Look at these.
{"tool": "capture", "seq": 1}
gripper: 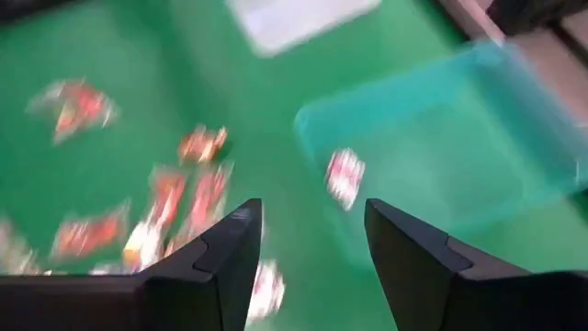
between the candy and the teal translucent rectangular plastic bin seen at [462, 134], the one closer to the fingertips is the candy.
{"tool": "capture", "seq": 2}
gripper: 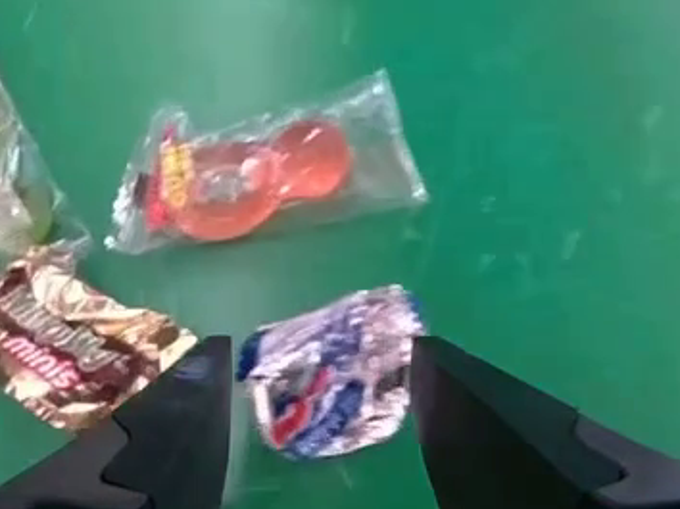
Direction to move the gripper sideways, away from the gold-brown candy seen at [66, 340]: right.
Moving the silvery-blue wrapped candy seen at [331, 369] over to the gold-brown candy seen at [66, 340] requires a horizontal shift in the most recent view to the left.
